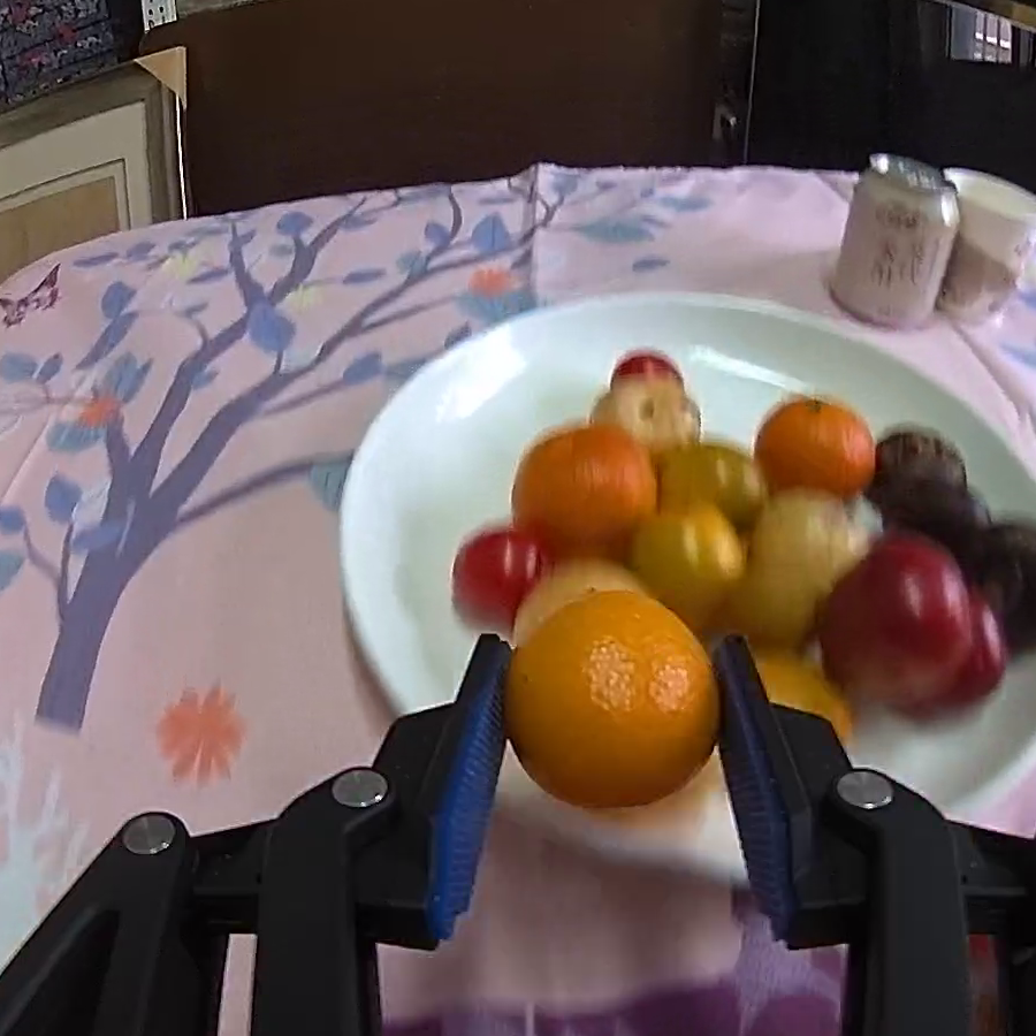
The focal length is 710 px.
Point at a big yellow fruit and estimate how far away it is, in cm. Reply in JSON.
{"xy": [609, 692], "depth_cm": 9.9}
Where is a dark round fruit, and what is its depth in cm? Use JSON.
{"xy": [1025, 573], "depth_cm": 19.4}
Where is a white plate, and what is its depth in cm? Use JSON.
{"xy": [436, 464], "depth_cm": 25.2}
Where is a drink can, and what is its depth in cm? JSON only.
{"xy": [904, 210], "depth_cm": 34.5}
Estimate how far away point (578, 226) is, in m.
0.445
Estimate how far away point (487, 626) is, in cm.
21.2
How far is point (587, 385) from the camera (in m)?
0.304
